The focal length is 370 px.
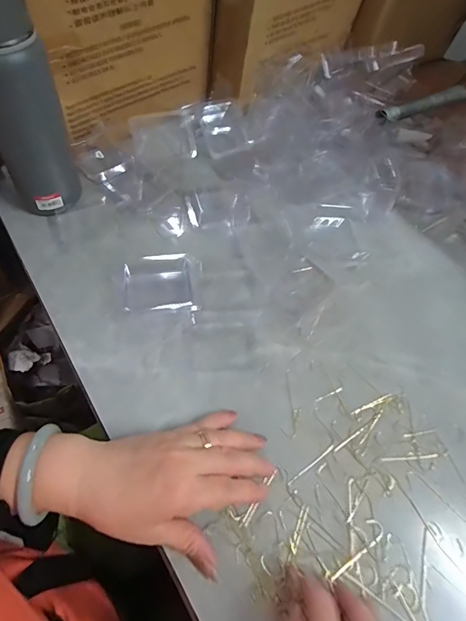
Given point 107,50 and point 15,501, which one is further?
point 107,50

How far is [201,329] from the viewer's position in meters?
0.41

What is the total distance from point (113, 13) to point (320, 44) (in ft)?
1.23

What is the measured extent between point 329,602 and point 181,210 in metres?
0.38

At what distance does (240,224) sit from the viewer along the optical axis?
483 mm

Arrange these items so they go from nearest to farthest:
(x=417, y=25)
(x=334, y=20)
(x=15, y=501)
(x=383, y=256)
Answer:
(x=15, y=501), (x=383, y=256), (x=334, y=20), (x=417, y=25)

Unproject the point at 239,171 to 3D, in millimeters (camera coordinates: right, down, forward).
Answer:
(9, -208, 526)

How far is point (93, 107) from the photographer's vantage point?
454 mm

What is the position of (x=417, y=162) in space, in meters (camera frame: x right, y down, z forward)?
(0.271, -0.226, 0.566)

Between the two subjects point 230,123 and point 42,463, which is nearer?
point 42,463

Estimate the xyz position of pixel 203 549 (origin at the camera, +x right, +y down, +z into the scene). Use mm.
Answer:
(-27, 172, 322)

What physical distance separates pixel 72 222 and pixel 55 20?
0.24 metres

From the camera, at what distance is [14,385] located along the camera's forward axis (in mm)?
654

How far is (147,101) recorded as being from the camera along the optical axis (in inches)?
20.07

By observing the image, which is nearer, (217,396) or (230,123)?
(217,396)

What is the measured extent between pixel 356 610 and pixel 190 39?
2.038 ft

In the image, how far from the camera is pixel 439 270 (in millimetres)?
492

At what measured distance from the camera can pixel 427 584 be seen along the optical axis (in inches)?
14.05

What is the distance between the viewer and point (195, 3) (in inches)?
16.88

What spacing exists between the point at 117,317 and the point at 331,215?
31.0 centimetres

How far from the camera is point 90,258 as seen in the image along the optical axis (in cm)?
42.9

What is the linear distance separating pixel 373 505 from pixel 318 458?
0.167ft

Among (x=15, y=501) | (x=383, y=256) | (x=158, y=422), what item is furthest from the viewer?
(x=383, y=256)
